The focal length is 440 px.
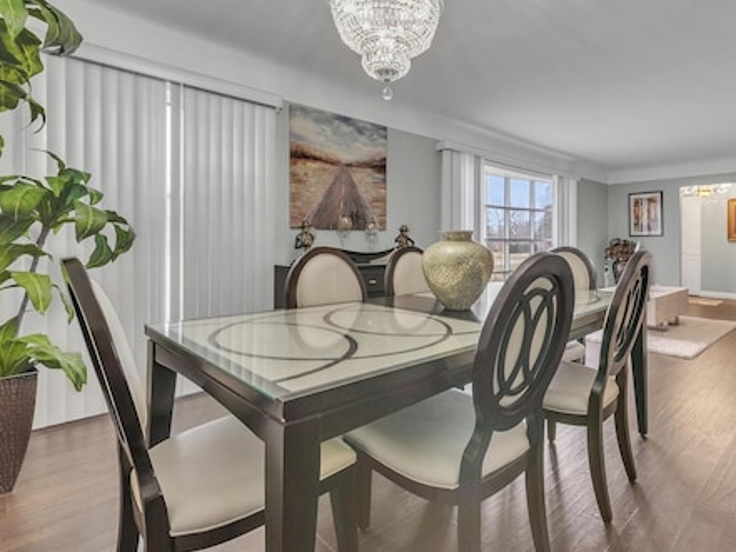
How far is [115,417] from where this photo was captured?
3.38ft

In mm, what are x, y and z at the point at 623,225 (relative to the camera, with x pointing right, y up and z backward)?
(4709, 920, -7472)

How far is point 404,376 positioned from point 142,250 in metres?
2.37

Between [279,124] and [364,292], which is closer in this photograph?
[364,292]

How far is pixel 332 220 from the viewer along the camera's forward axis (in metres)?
3.71

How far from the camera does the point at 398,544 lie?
1.55 metres

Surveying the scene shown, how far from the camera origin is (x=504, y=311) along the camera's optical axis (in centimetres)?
102

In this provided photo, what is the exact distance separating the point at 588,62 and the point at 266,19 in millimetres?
2225

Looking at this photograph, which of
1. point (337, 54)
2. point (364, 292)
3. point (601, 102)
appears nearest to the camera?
point (364, 292)

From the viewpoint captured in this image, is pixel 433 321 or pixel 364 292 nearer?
pixel 433 321

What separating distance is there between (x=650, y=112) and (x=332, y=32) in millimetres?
3333

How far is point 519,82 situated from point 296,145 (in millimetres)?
1893

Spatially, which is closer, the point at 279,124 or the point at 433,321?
the point at 433,321

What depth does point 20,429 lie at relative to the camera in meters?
2.08

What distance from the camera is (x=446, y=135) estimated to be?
14.9 ft

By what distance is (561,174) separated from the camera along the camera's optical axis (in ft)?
20.8

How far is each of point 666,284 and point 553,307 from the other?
7.55m

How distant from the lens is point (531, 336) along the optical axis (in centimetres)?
115

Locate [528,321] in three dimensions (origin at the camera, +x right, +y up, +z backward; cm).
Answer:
(43, -12, -113)

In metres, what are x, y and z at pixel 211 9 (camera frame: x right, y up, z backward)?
(-0.86, 1.51, -2.53)

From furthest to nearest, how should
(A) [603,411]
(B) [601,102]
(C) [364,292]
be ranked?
(B) [601,102] → (C) [364,292] → (A) [603,411]

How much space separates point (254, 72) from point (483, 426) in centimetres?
300

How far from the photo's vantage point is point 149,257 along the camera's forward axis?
2.93m
